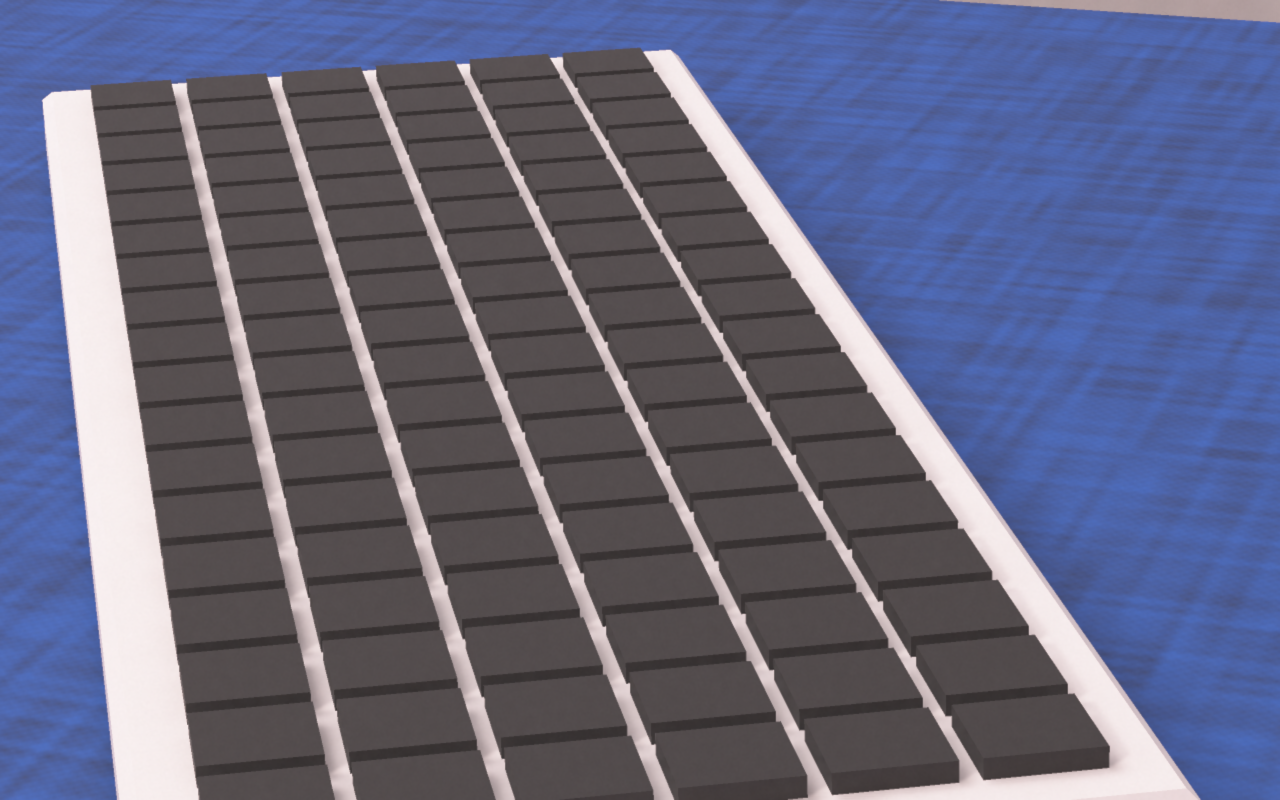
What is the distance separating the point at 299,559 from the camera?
55.2cm

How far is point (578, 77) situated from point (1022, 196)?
0.092m

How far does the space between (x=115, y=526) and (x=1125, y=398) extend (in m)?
0.176

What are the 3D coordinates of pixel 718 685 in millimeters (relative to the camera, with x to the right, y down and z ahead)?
(10, 37, 502)

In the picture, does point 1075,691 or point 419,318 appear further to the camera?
point 419,318

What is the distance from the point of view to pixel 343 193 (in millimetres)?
707

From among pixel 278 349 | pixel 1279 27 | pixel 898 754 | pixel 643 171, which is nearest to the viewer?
pixel 898 754

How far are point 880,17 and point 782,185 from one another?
0.129 metres

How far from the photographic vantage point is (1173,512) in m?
0.599

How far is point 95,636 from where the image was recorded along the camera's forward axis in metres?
0.564

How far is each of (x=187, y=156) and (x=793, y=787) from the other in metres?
0.290

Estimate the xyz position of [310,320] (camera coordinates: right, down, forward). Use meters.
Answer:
(-0.054, -0.013, 0.641)

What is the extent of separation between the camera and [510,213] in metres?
0.693

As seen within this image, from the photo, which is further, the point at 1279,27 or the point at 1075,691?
the point at 1279,27

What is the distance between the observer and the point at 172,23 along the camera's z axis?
89.1 cm

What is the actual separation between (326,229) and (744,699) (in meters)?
0.221

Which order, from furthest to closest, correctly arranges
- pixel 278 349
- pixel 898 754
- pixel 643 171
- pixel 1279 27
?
pixel 1279 27
pixel 643 171
pixel 278 349
pixel 898 754

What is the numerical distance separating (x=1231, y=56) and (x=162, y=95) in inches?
9.16

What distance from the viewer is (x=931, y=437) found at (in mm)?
592

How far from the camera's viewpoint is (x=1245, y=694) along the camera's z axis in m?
0.536

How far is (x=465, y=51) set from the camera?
0.862 m

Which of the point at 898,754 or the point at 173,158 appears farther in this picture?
the point at 173,158

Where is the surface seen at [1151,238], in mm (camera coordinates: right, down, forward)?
(95, -30, 726)
